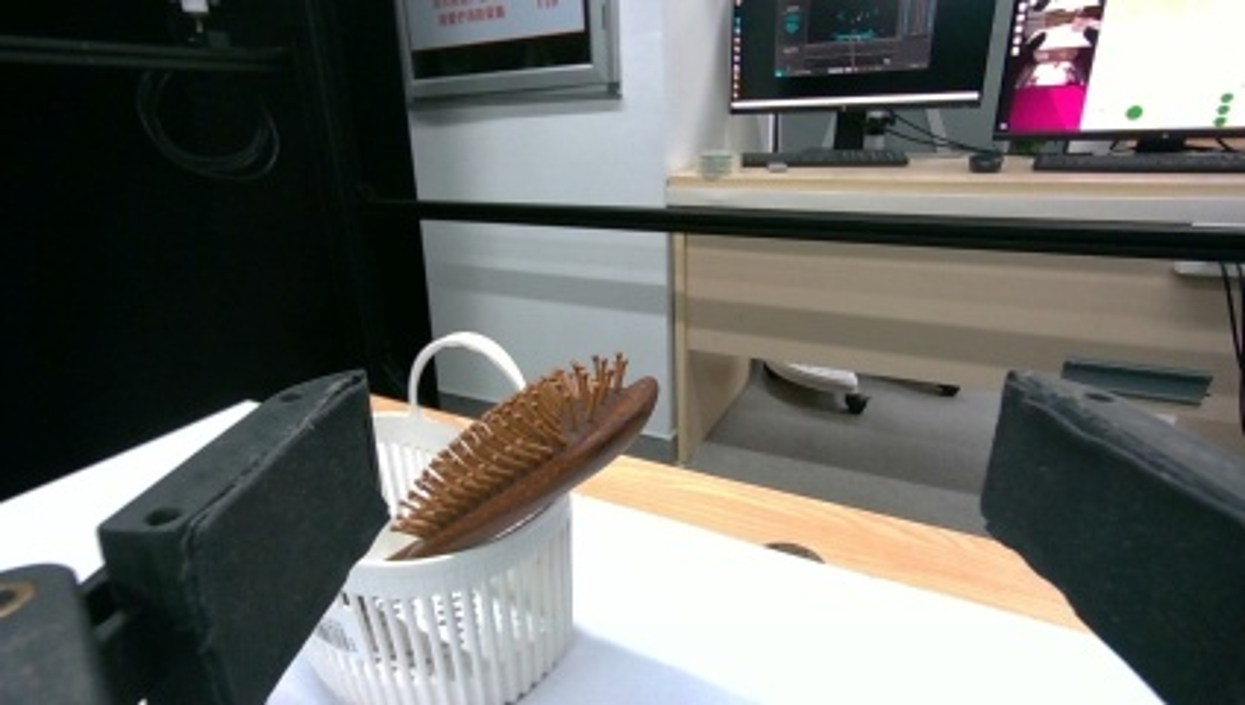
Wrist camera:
(1) What length does the brown wooden hairbrush at column 565, row 427 have?
Solution: Approximately 4.4 inches.
(2) Depth-wise, which is further back, the brown wooden hairbrush at column 565, row 427 or the basket at column 441, row 630?
Solution: The basket.
